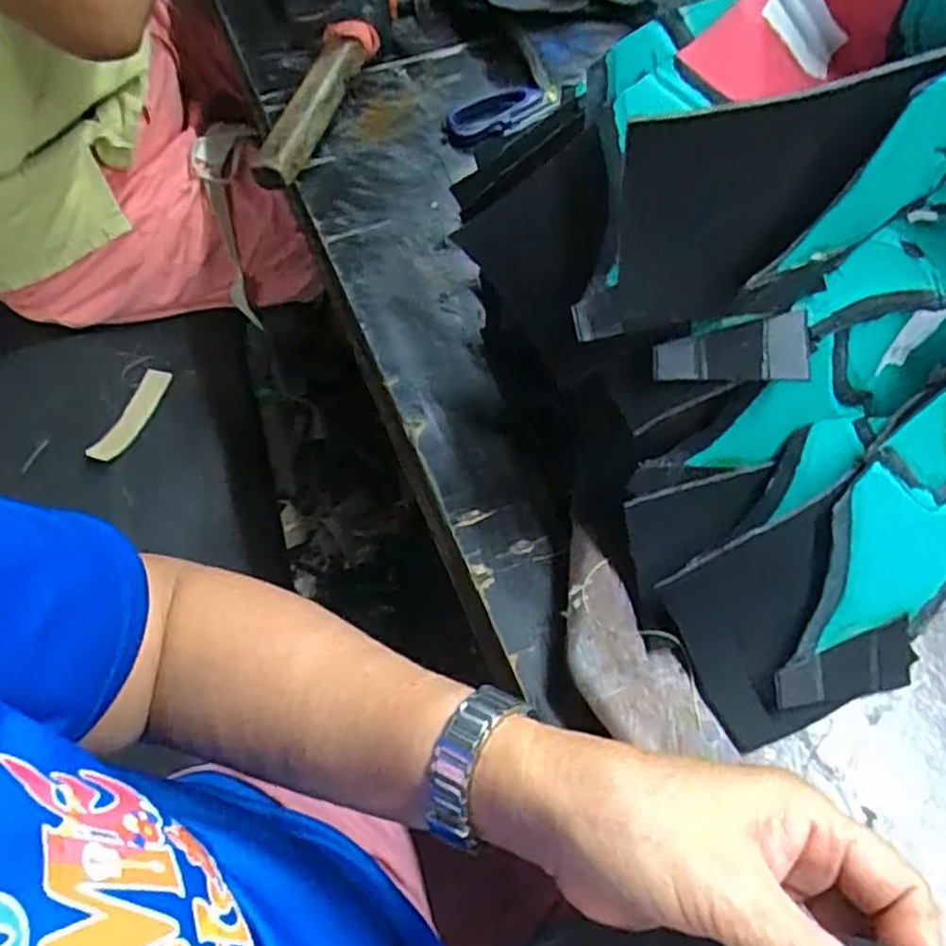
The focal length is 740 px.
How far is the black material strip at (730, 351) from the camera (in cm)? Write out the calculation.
Edges: (653, 352), (809, 345)
Real span ≈ 6.7 cm
Span in the image = √((809 − 653)² + (352 − 345)²) = 156 px
Distance from the camera = focal length × real span / span in the image = 740 × 6.7 / 156 = 31.8 cm
